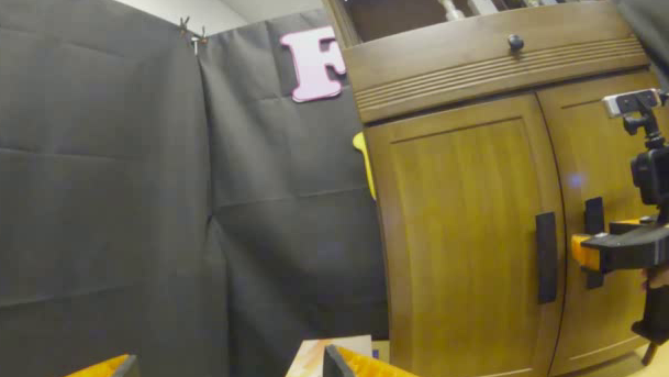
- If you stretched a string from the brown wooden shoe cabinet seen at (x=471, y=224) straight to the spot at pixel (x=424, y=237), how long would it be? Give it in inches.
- 2.9 in
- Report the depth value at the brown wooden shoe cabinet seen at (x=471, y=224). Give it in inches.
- 19.1 in
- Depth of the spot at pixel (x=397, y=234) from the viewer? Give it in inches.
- 19.5 in
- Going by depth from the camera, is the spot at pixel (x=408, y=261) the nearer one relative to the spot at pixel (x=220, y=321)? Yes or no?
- yes
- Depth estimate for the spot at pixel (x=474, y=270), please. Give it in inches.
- 19.1 in
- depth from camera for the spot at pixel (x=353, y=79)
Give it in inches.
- 20.6 in
